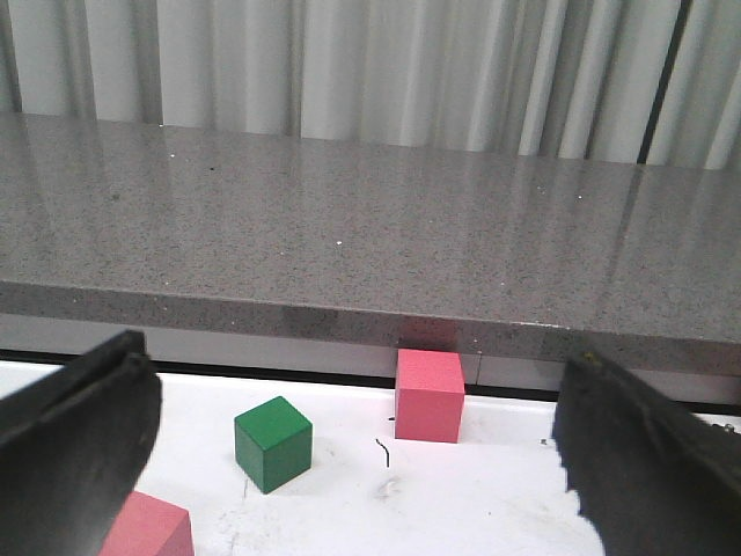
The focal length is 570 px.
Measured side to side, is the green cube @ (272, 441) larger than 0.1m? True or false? False.
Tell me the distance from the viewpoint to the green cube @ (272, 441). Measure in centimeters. 45.5cm.
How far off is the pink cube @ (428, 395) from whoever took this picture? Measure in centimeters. 50.8cm.
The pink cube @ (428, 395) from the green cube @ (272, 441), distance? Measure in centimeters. 14.3cm.
